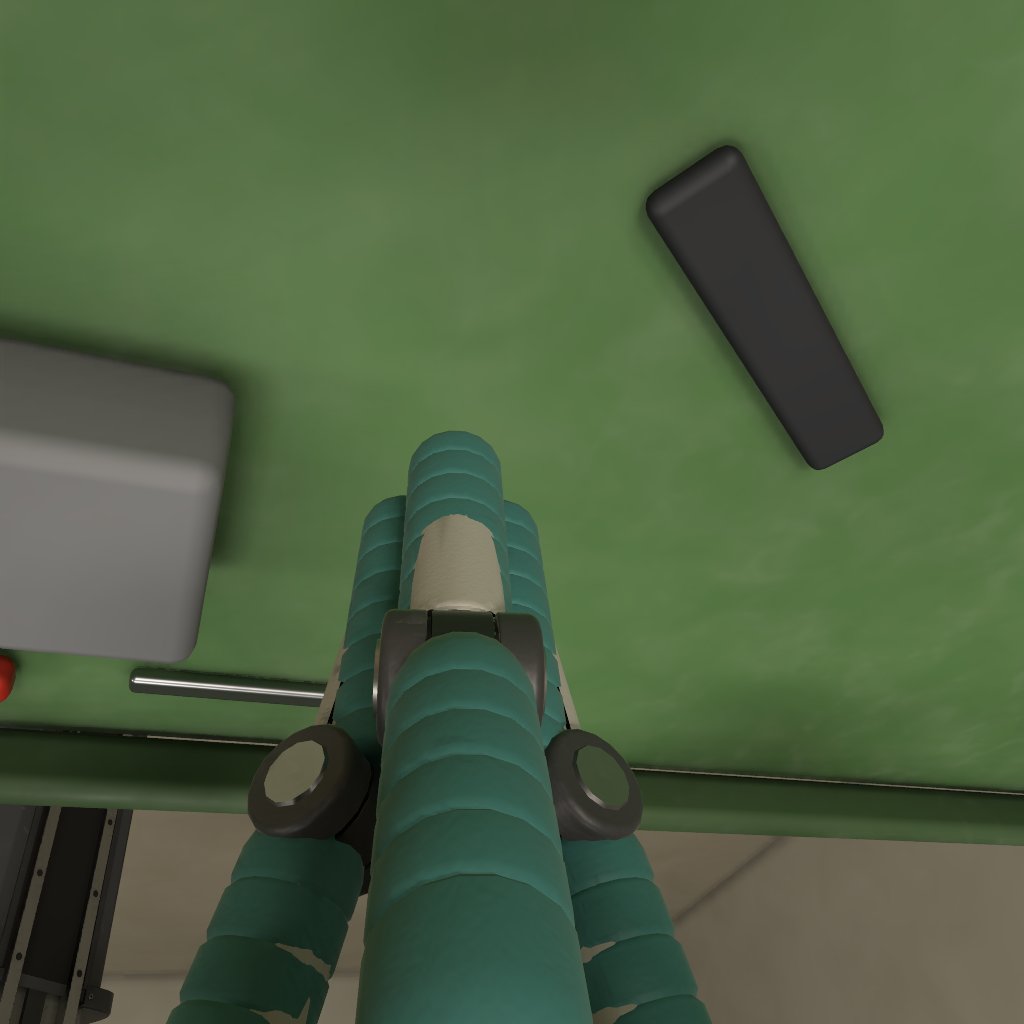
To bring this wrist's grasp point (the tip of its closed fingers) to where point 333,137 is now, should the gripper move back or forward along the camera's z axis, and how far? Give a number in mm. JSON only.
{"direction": "forward", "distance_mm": 101}

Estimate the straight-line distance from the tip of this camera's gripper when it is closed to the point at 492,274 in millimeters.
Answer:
157

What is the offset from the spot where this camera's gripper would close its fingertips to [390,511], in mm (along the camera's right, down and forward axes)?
(-9, -5, 2)

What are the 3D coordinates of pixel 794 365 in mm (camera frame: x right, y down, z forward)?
(94, -49, 294)

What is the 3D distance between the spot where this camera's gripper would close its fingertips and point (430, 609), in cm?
3.8

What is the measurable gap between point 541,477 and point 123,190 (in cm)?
16.8

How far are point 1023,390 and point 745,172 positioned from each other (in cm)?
16.1

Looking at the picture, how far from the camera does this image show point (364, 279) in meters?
0.264

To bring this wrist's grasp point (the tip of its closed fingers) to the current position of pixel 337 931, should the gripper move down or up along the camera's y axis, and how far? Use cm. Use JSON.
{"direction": "down", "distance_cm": 3.8}

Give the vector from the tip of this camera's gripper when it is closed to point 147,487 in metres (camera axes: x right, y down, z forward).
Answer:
(-0.094, -0.012, 0.117)

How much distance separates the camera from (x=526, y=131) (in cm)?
23.7

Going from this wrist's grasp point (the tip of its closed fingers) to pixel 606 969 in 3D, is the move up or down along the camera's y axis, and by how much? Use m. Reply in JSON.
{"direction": "down", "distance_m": 0.040}

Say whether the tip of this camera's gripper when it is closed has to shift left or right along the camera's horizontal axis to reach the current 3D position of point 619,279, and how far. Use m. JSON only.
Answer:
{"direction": "right", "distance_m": 0.042}

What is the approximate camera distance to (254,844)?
0.094 m

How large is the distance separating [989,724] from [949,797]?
0.080 m

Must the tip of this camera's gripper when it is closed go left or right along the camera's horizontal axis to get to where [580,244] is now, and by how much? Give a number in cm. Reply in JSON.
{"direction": "right", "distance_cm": 2.9}

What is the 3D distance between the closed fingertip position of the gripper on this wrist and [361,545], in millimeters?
14

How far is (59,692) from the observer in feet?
1.311

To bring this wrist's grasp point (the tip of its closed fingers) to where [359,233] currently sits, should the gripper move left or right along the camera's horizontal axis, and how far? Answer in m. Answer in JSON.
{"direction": "left", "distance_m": 0.035}

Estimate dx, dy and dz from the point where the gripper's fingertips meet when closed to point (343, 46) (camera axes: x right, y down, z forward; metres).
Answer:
(-0.033, -0.120, 0.086)
